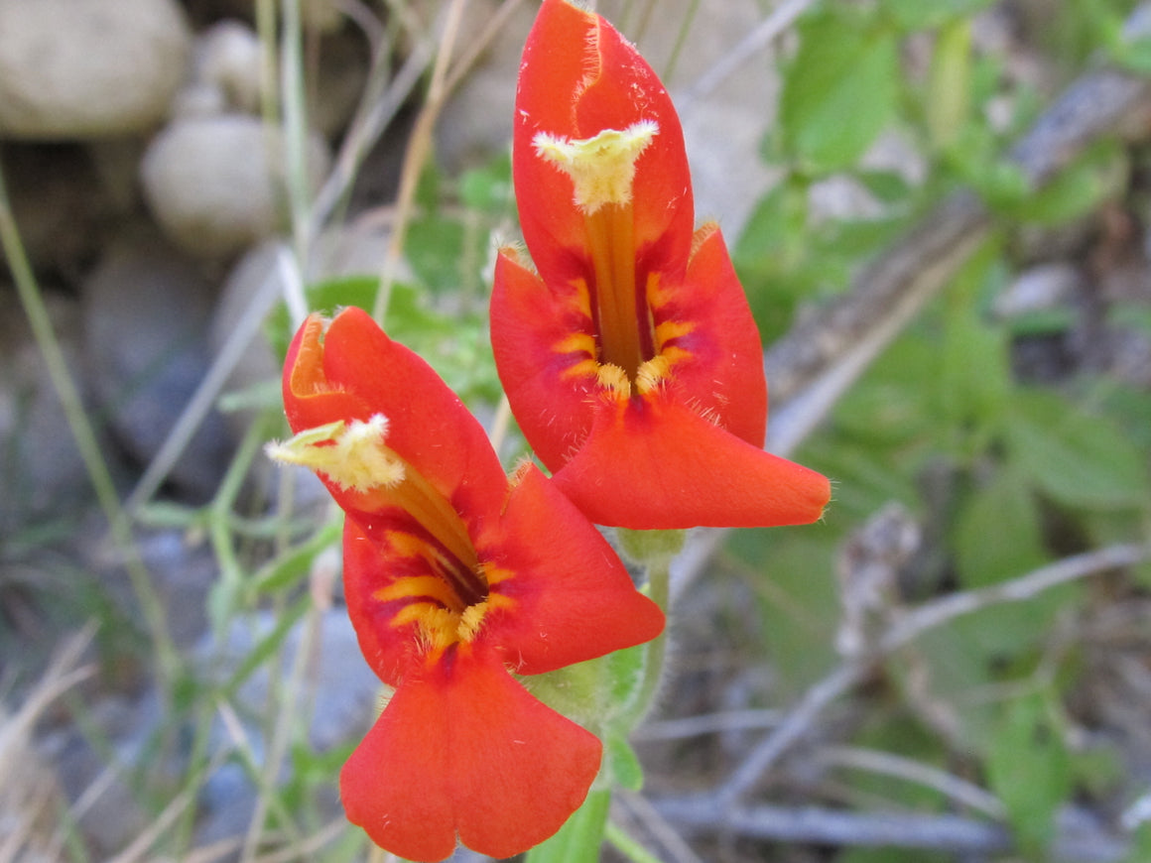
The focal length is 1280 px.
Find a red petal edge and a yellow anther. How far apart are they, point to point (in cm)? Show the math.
Red petal edge: pixel (684, 474), depth ≈ 9.1 cm
Yellow anther: pixel (344, 453), depth ≈ 9.2 cm
Difference across the image ≈ 2.4 cm
Depth difference = 9.2 − 9.1 = 0.1 cm
Total distance = √(difference across the image² + depth difference²) = √(2.4² + 0.1²) = 2.4 cm
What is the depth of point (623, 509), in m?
0.09
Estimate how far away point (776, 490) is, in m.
0.09
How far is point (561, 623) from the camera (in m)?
0.09
